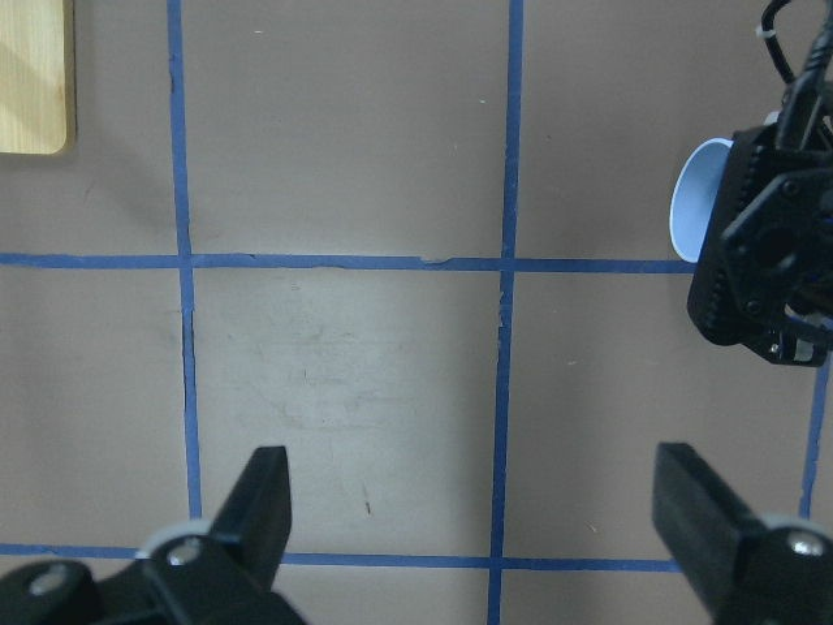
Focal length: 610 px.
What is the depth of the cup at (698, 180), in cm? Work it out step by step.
True size ≈ 7.8 cm
Endpoints: (677, 253), (711, 139)
Size in pixels = √((711 − 677)² + (253 − 139)²) = 119 px
Distance from the camera = focal length × true size ÷ size in pixels = 610 × 7.8 ÷ 119 = 40.0 cm
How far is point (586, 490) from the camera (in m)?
0.472
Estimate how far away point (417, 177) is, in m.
0.439
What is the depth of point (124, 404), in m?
0.468
